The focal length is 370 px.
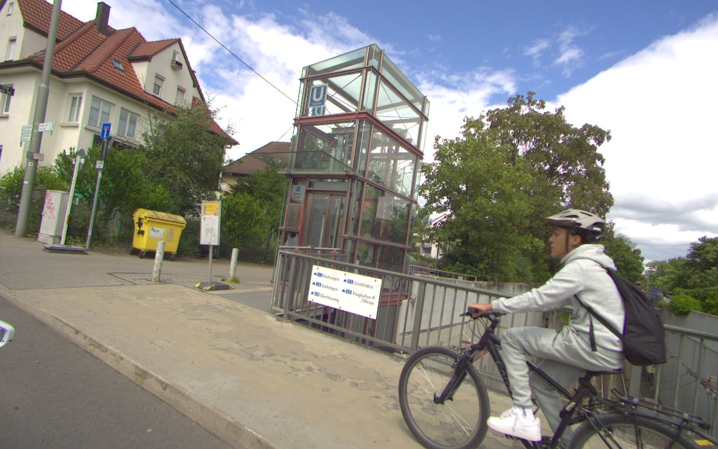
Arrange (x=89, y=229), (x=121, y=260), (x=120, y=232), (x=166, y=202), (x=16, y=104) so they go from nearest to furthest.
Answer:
(x=121, y=260)
(x=89, y=229)
(x=166, y=202)
(x=120, y=232)
(x=16, y=104)

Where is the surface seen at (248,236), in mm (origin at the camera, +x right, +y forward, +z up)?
(-4712, 15533, -66)

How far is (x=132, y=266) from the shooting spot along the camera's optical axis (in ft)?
30.4

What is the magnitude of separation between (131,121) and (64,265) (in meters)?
17.8

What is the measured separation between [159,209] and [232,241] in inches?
126

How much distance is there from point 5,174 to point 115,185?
12681mm

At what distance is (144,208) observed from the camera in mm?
11945

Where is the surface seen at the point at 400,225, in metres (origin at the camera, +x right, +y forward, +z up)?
(2.92, 26.94, 0.66)

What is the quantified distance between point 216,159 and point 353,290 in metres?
10.8

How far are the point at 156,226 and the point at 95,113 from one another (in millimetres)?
12545

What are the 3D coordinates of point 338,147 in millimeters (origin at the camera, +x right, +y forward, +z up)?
(-554, 9231, 2096)

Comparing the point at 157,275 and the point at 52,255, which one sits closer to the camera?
the point at 157,275

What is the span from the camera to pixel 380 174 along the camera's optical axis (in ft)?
28.3

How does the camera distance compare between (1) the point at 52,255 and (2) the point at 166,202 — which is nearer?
(1) the point at 52,255

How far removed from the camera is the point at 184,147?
13836 mm

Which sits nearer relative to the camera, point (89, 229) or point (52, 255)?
point (52, 255)

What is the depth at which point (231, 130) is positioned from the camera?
51.4 ft

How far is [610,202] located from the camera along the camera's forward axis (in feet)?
86.9

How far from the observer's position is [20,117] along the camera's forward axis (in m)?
18.4

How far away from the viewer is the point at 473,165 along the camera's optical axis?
1585cm

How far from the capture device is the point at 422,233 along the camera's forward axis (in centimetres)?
1907

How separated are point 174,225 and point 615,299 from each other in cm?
1226

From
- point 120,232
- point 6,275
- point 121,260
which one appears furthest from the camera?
point 120,232
